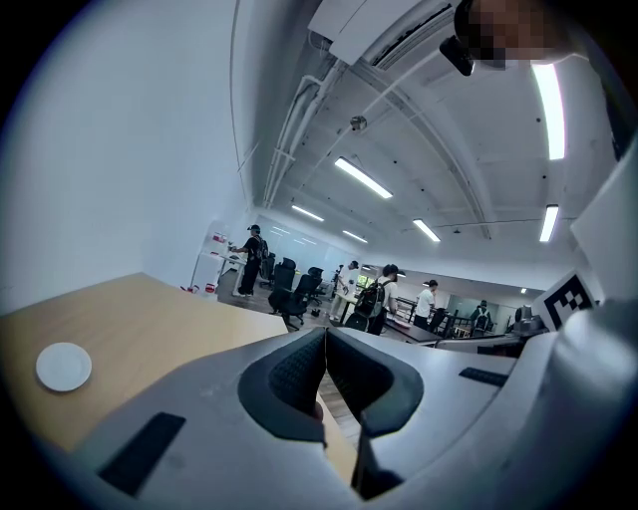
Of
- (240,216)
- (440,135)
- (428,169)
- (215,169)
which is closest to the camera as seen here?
(215,169)

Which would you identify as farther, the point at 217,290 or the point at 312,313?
the point at 312,313

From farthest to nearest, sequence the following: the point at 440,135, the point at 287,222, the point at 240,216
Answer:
the point at 287,222, the point at 240,216, the point at 440,135

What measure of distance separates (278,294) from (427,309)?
3.21m

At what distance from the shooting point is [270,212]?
15.354 feet

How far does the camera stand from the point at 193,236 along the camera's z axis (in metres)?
1.28

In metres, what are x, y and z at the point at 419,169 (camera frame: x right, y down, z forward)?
(1.880, -1.631, 2.369)

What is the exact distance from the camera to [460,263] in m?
3.37

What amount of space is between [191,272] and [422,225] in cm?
413.1

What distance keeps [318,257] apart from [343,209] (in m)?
1.89

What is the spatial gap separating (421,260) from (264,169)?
5146mm

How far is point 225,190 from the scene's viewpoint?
1.69 meters

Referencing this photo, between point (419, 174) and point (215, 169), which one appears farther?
point (419, 174)

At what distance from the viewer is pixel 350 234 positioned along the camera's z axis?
512.9cm

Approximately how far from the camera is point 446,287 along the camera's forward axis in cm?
391.4

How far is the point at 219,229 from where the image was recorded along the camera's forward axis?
1.72 m

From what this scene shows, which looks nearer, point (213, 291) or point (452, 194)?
point (213, 291)

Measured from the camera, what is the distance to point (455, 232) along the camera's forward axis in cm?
267.0

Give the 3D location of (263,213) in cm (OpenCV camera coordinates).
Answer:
(-187.7, -133.1, 463.0)

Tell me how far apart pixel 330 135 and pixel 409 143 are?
143.9 cm

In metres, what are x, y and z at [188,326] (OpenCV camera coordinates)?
(-0.542, 0.295, 0.463)

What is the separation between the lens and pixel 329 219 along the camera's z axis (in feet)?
16.56

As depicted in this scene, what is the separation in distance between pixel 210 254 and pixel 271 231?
312.0cm
